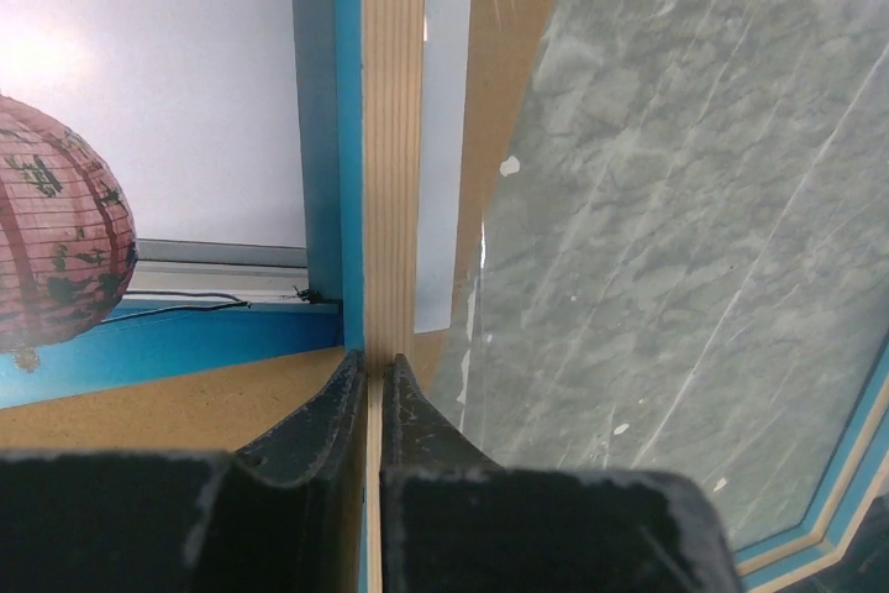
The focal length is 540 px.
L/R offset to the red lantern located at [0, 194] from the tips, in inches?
left 3.2
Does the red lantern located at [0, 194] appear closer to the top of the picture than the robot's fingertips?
yes
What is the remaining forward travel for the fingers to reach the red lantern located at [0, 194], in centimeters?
1.0
